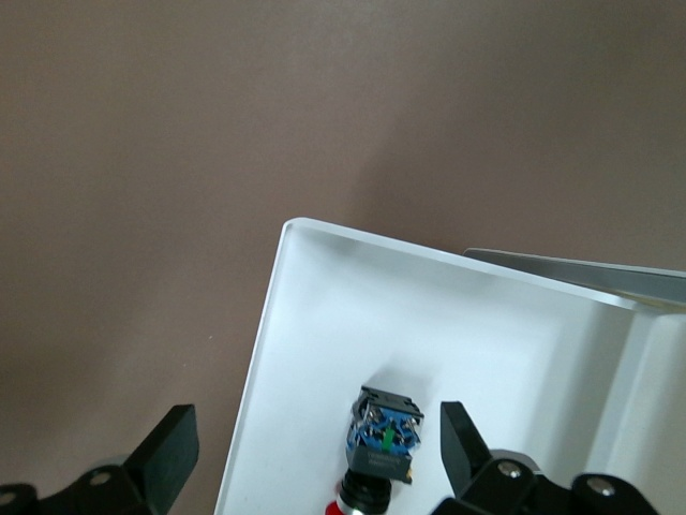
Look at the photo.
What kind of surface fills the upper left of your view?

A plain brown surface

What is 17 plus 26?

43

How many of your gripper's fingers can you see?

Two

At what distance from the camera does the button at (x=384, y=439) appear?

22.4 centimeters

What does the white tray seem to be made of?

Plastic

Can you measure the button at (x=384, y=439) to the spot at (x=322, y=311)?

7.8 centimeters

